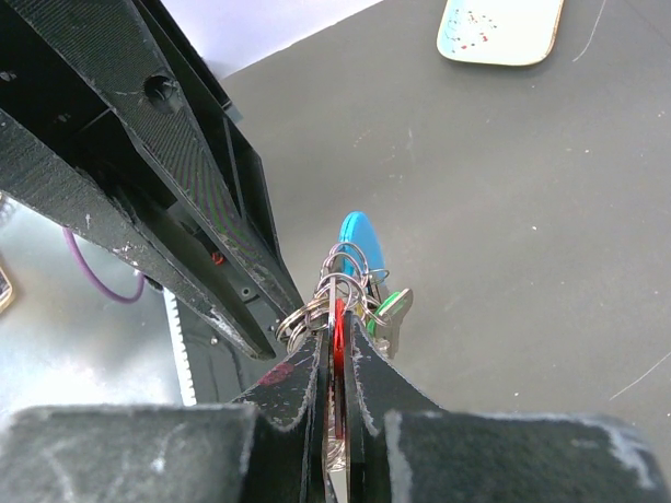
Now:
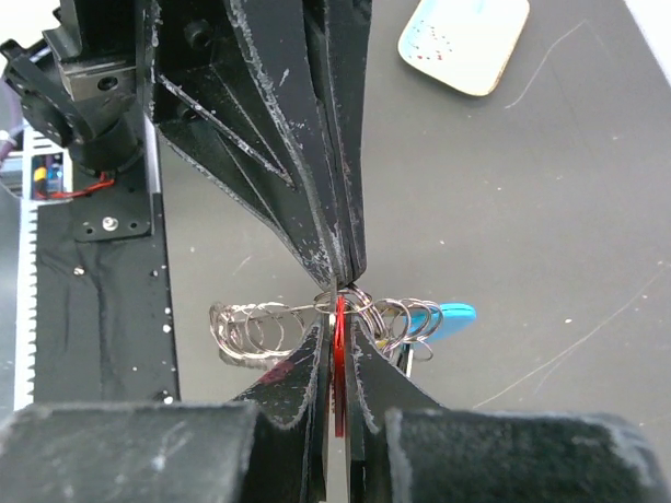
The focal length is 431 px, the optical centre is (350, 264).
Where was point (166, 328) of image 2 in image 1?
hidden
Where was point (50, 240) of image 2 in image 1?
[189, 320]
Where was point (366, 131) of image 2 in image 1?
[427, 141]
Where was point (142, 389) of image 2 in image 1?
hidden
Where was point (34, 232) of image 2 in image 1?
[177, 316]
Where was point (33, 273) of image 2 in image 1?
[184, 350]
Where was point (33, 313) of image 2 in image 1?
[190, 382]
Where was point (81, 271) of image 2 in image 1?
[215, 340]
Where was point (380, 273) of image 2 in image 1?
[473, 276]
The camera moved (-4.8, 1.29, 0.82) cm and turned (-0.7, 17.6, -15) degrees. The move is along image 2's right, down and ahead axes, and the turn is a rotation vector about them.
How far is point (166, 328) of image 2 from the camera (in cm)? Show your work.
Same point in image 1: hidden, so can't triangulate
Estimated depth: about 39.7 cm
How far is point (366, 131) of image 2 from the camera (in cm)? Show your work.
Same point in image 1: (427, 141)
Lens distortion: small
Corrected for the turn = (427, 141) rotated by (0.7, -17.6, 15) degrees = (325, 144)
Shift in x = 325 - 366 = -41 px
Pixels from centre = 325 - 350 = -25 px
Depth = (focal length * move right - pixels from centre * move ahead) / shift = (431 * (-4.8) - (-25) * 0.82) / (-41) = (-2068.8 - (-20.5)) / (-41) = -2048.3 / (-41) = 50.0 cm
